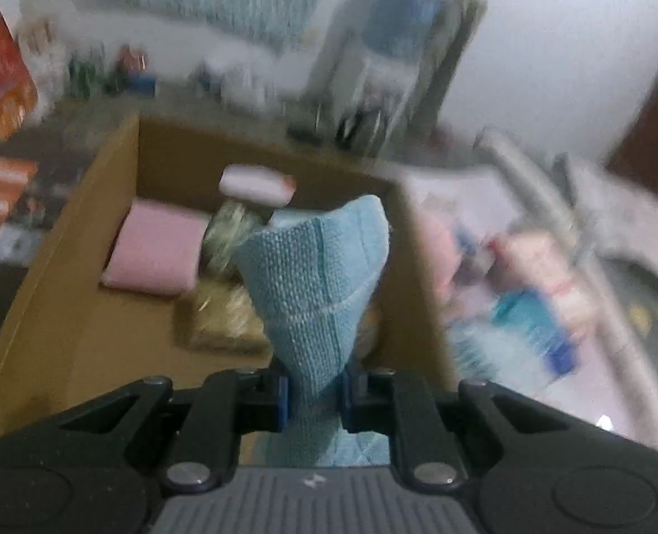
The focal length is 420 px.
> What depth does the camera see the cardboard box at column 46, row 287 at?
About 22.4cm.
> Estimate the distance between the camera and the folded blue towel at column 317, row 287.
About 10.4cm.
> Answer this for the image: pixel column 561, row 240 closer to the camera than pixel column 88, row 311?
No.
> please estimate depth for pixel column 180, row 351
About 34.1cm.
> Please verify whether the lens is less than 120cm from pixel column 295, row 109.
No.
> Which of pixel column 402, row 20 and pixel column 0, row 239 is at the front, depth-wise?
Pixel column 0, row 239.
